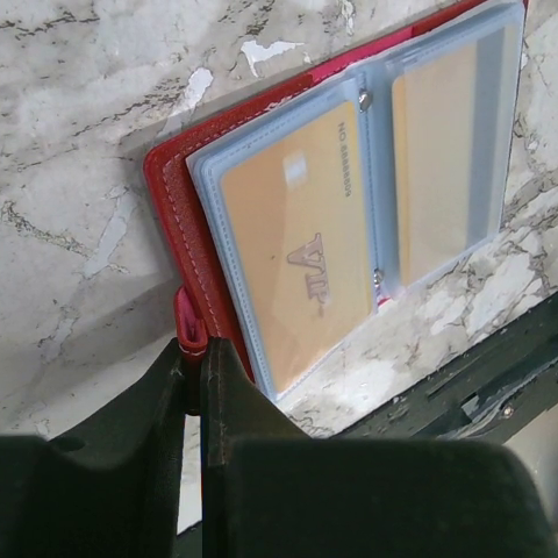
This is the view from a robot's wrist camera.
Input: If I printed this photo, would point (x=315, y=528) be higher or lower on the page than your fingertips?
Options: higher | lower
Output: lower
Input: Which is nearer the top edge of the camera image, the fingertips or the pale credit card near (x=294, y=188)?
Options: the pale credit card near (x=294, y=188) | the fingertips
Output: the pale credit card near (x=294, y=188)
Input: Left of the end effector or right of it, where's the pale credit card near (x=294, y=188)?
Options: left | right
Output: right
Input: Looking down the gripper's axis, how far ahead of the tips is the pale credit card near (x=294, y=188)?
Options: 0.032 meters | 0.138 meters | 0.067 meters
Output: 0.032 meters
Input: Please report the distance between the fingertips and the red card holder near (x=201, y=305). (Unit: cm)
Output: 1.4 centimeters.
